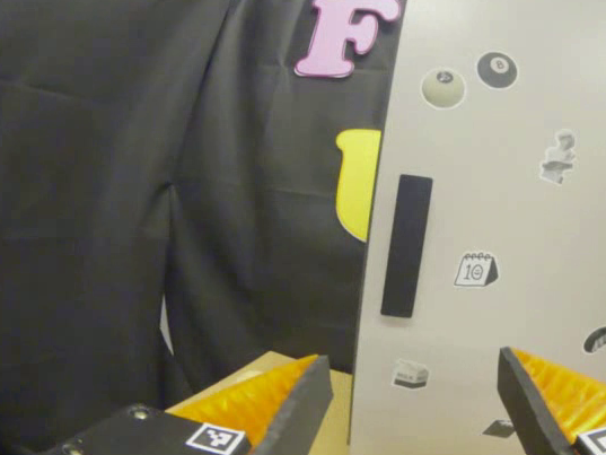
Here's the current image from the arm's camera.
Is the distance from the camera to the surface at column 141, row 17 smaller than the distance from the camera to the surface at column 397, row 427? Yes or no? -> no
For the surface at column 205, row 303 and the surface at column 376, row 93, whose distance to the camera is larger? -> the surface at column 205, row 303
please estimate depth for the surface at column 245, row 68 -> 41.0 in
